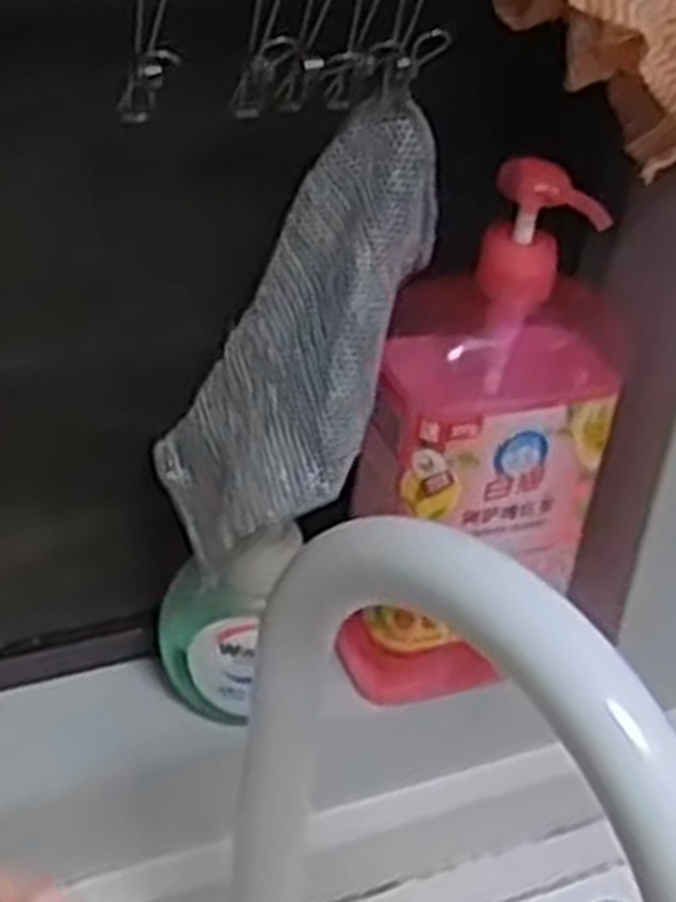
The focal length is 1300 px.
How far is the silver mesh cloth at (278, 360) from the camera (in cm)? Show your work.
Edge pixels: (431, 132), (196, 556)
Real size ≈ 21.5 cm
Size in pixels = √((431 - 196)² + (556 - 132)²) = 485 px
Distance from the camera = focal length · real size / size in pixels = 1300 · 21.5 / 485 = 57.6 cm
